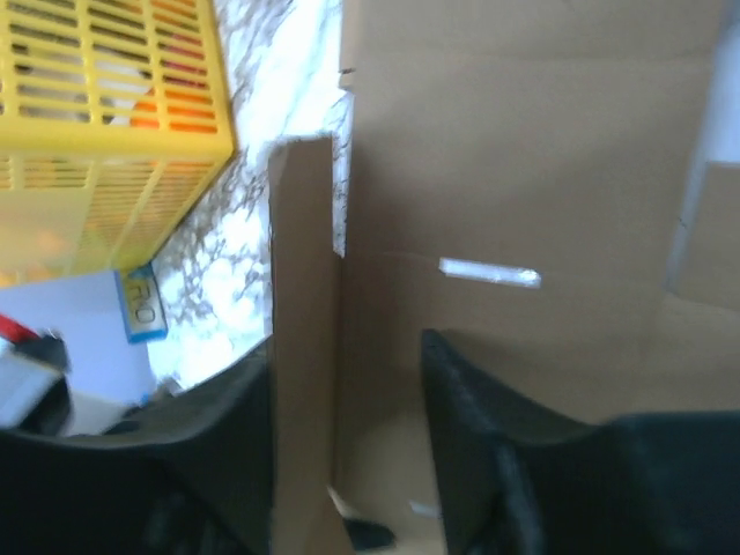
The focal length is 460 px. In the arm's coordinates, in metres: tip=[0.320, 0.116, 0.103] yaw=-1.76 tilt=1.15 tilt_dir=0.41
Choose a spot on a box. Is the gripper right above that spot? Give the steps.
Box: at (525, 139)
Where the gripper would land: (378, 337)
Error right in the image ≈ 0.047 m
Error up in the image ≈ 0.060 m
Image right, in the arm's axes = (cos(yaw), sin(yaw)) = (cos(-1.76), sin(-1.76)) = (-0.188, -0.982)
Image up, in the arm's axes = (-sin(yaw), cos(yaw)) = (0.982, -0.188)
Move = error right × image right + error up × image up = 0.047 × (-0.188, -0.982) + 0.060 × (0.982, -0.188) = (0.050, -0.057) m
Target = tip + move = (0.320, 0.116) + (0.050, -0.057) = (0.370, 0.059) m
Length of the move = √(0.050² + (-0.057)²) = 0.076 m
Lined up (within 0.02 m)? 0.076 ≥ 0.02, so no
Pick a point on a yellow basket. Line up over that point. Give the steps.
Yellow basket: at (117, 135)
Where the gripper would land: (378, 337)
Error right in the image ≈ -0.263 m
Error up in the image ≈ 0.128 m
Image right, in the arm's axes = (cos(yaw), sin(yaw)) = (cos(-1.76), sin(-1.76)) = (-0.188, -0.982)
Image up, in the arm's axes = (-sin(yaw), cos(yaw)) = (0.982, -0.188)
Move = error right × image right + error up × image up = -0.263 × (-0.188, -0.982) + 0.128 × (0.982, -0.188) = (0.175, 0.234) m
Target = tip + move = (0.320, 0.116) + (0.175, 0.234) = (0.495, 0.350) m
Length of the move = √(0.175² + 0.234²) = 0.292 m
Lined up before moving (within 0.02 m)? 0.292 ≥ 0.02, so no
